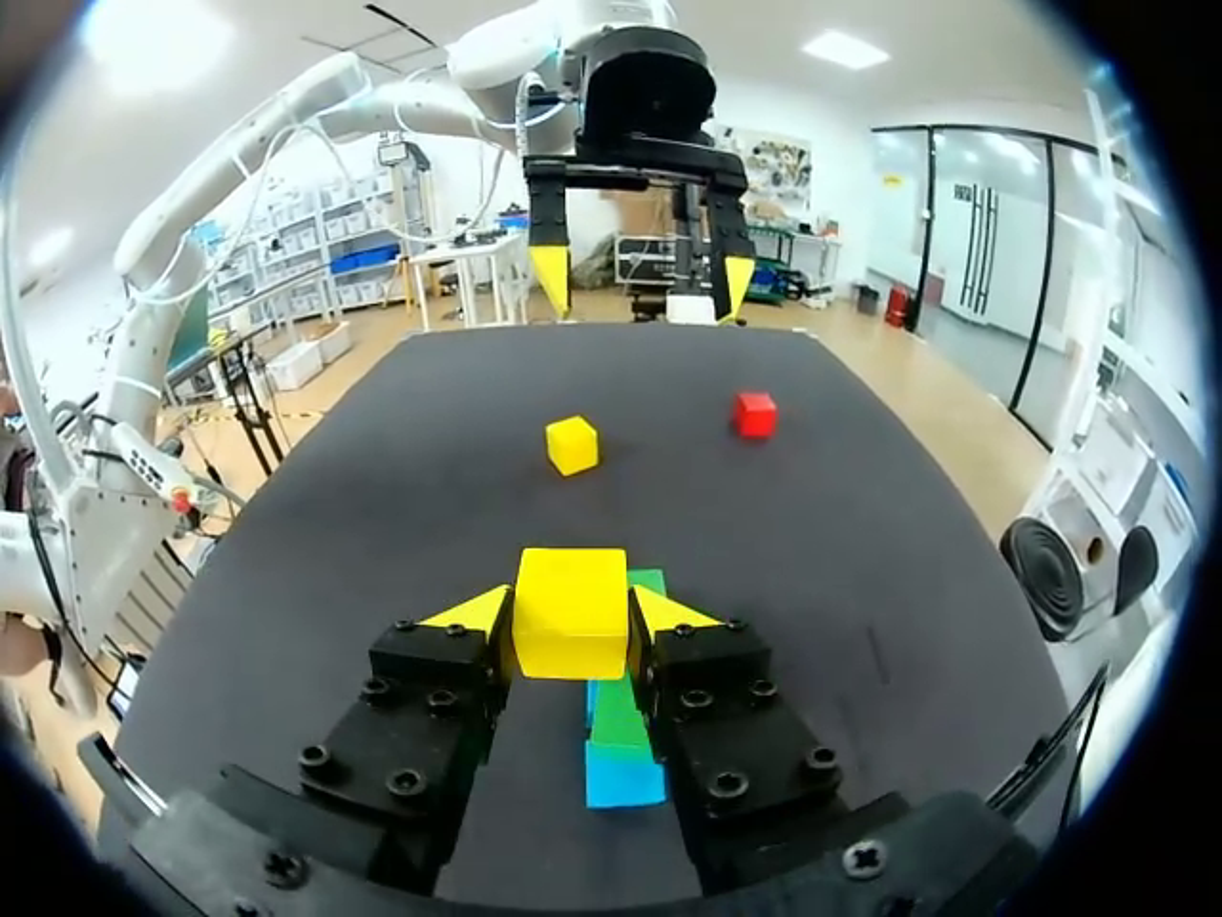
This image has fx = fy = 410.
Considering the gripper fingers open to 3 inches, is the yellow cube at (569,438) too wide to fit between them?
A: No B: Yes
A
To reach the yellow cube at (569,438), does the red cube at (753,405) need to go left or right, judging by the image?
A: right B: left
B
